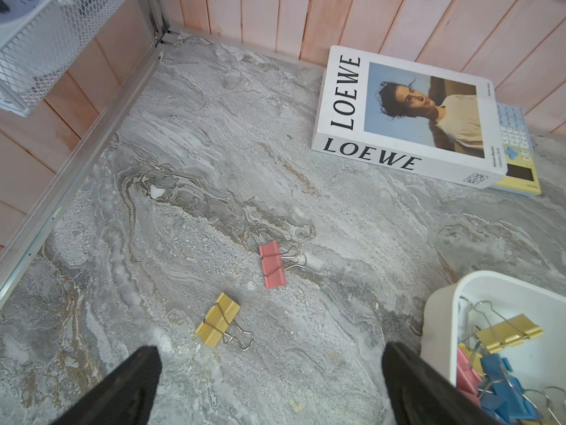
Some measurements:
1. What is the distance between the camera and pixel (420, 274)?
0.318 m.
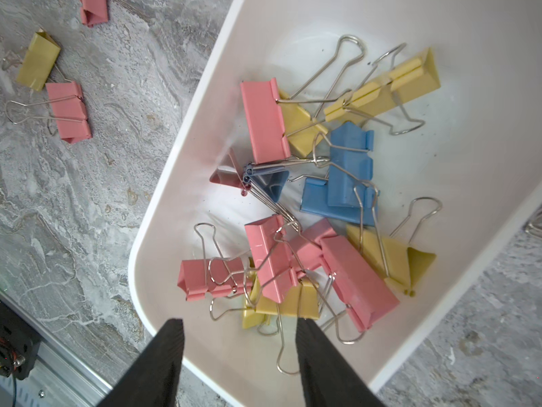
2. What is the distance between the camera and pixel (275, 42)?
0.154 m.
